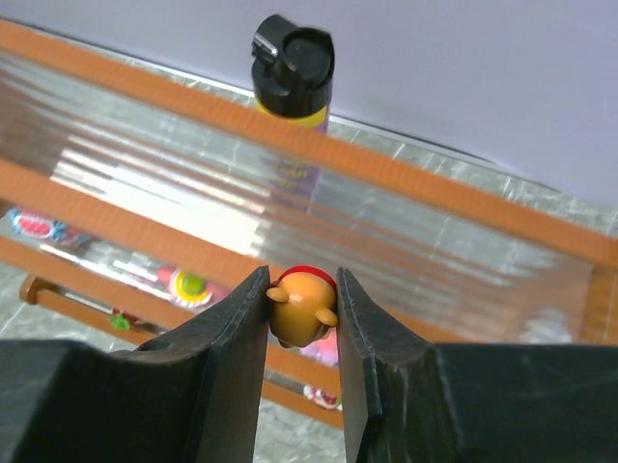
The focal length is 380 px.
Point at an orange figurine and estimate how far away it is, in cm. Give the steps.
Position in the image: (303, 296)
Edges: (299, 265), (304, 346)
Size in the image = sqrt((304 - 299)^2 + (346 - 265)^2) = 81 px
Real size: about 2.5 cm
Depth = focal length * real size / size in the image = 380 * 2.5 / 81 = 11.7 cm
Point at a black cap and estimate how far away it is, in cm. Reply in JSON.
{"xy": [293, 69], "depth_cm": 26.0}
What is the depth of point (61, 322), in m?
0.47
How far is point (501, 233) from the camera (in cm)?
21.6
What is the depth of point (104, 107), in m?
0.23
